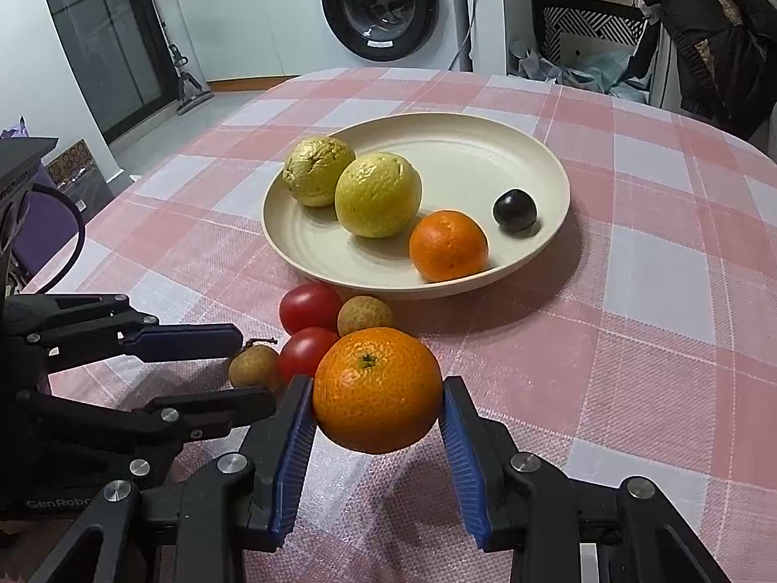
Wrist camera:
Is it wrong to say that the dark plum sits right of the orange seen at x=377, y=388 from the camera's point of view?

no

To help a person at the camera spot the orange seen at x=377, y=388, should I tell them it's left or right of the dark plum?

left

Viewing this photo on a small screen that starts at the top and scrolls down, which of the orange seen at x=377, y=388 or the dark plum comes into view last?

the orange

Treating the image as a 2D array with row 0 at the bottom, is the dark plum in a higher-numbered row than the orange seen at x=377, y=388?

yes

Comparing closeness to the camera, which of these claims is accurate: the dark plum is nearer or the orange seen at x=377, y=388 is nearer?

the orange is nearer

